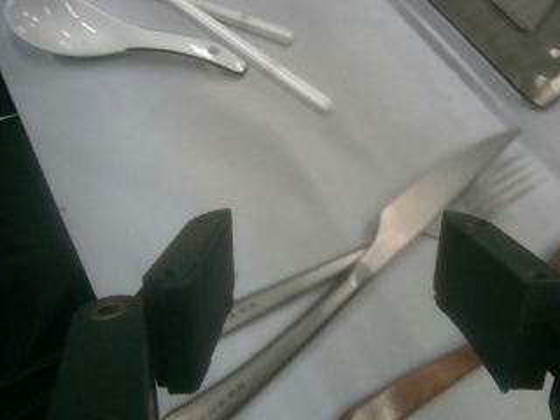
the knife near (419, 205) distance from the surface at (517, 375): 13 centimeters
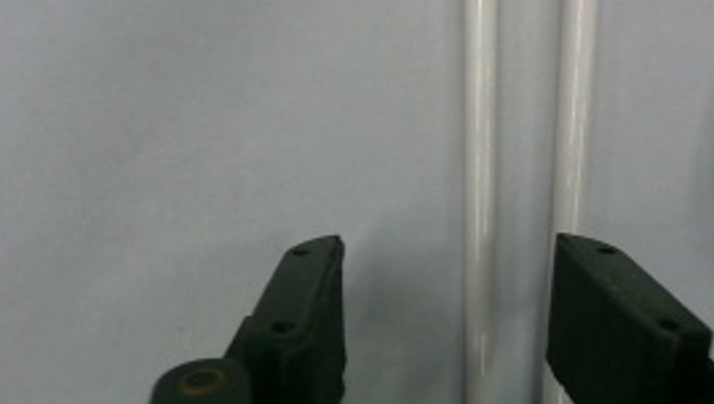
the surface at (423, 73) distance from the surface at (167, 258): 6 centimeters
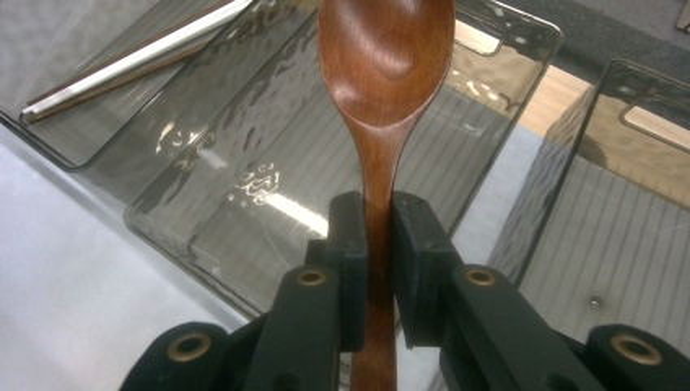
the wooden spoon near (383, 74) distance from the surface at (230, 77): 20 centimeters
